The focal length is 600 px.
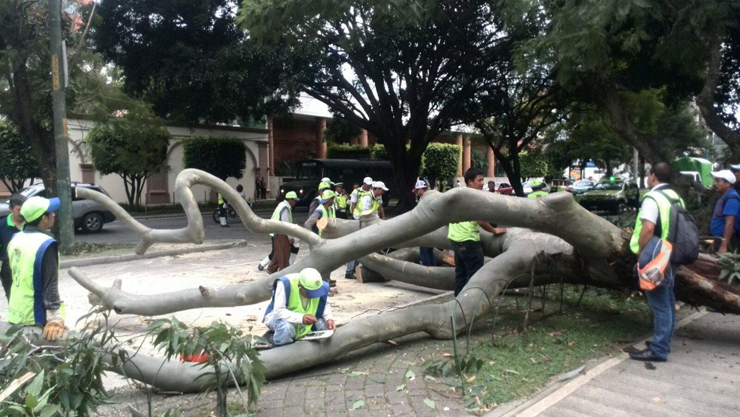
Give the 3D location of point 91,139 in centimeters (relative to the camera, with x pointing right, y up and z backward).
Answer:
(-1164, 288, -2506)

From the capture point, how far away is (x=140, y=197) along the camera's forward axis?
31.1 metres

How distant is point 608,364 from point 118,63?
1844cm

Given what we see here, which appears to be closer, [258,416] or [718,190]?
[258,416]

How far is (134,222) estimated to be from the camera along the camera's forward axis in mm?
5297

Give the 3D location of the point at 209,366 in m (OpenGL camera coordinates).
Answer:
(-1.15, -1.13, -4.28)

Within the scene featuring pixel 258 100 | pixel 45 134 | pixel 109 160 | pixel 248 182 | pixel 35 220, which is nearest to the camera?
pixel 35 220

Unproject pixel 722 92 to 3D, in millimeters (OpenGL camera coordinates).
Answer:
(8983, 2963, -15273)

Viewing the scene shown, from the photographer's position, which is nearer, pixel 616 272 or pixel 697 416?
pixel 697 416

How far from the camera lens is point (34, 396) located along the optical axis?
3.09m

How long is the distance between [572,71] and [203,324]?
8.75m

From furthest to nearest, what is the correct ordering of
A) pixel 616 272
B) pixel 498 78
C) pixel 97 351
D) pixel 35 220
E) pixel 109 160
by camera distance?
pixel 109 160 → pixel 498 78 → pixel 616 272 → pixel 35 220 → pixel 97 351

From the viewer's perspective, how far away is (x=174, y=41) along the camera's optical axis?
61.8 feet

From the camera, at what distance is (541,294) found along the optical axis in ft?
26.3

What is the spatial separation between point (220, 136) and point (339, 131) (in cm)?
653

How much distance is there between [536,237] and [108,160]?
23.5 meters

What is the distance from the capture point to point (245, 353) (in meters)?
3.70

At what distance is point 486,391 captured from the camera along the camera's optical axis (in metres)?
4.52

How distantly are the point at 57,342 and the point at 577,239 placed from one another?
4.37m

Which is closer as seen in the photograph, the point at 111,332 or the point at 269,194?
the point at 111,332

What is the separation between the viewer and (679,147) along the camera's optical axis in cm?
3822

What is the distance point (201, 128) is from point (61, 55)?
69.5 feet

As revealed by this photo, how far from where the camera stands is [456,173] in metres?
43.1
